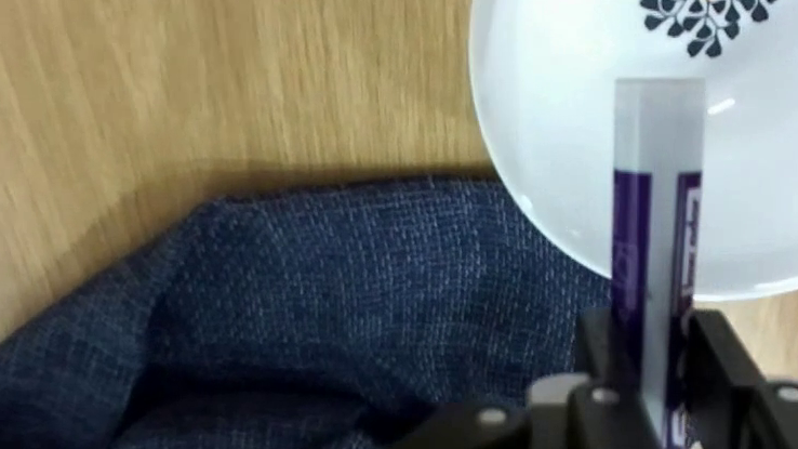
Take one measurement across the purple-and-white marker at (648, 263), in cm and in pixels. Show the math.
True size ≈ 1.6 cm
Edge pixels: (612, 263), (696, 264)
Size in the image = √((696 − 612)² + (264 − 263)²) = 84 px
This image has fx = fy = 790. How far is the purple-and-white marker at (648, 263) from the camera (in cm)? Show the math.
Distance from the camera = focal length × true size / size in the image = 790 × 1.6 / 84 = 15.0 cm
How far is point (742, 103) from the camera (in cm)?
25.7
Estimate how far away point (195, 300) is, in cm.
29.7
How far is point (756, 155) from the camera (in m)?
0.253
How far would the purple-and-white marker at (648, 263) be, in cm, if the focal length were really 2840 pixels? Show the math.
Distance from the camera = focal length × true size / size in the image = 2840 × 1.6 / 84 = 54.1 cm
